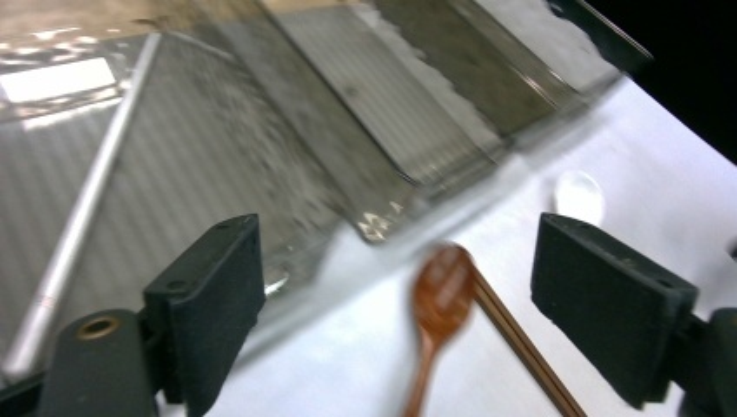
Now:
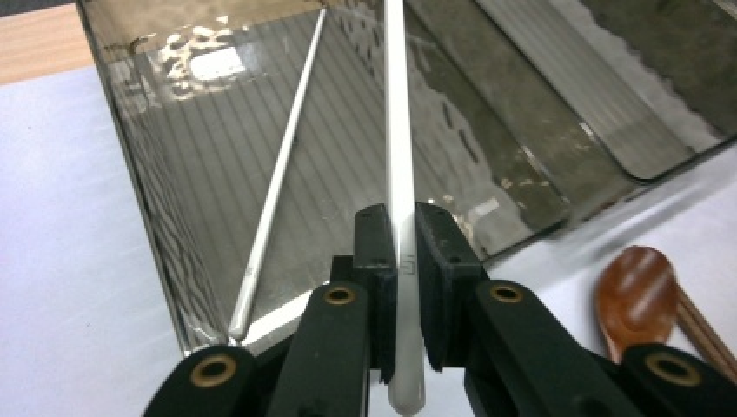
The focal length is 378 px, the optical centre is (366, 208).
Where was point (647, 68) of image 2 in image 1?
[458, 95]
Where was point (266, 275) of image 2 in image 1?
[71, 303]
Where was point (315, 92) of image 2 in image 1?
[144, 114]
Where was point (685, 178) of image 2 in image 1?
[489, 185]
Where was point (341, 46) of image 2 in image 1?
[176, 69]
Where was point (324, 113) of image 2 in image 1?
[152, 135]
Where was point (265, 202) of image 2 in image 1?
[74, 226]
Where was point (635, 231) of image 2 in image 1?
[448, 231]
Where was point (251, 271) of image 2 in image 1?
[42, 300]
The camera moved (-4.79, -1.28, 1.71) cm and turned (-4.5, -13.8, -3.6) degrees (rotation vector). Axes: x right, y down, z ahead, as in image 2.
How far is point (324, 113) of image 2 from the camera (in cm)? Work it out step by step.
In image 1: (152, 135)
Lens distortion: small
Corrected for the turn = (152, 135) rotated by (4.5, 13.8, 3.6) degrees = (262, 103)
Shift in x = 262 − 324 = -62 px
Pixels from centre = 262 − 366 = -104 px
Depth = (focal length × move right − pixels from centre × move ahead) ÷ shift = (378 × (-4.79) − (-104) × 1.71) ÷ (-62) = (-1810.62 − (-177.84)) ÷ (-62) = -1632.78 ÷ (-62) = 26.3 cm
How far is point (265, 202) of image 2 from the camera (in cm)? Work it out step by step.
In image 1: (74, 226)
Lens distortion: small
Corrected for the turn = (74, 226) rotated by (4.5, 13.8, 3.6) degrees = (199, 182)
Shift in x = 199 − 265 = -66 px
Pixels from centre = 199 − 366 = -167 px
Depth = (focal length × move right − pixels from centre × move ahead) ÷ shift = (378 × (-4.79) − (-167) × 1.71) ÷ (-66) = (-1810.62 − (-285.57)) ÷ (-66) = -1525.05 ÷ (-66) = 23.1 cm
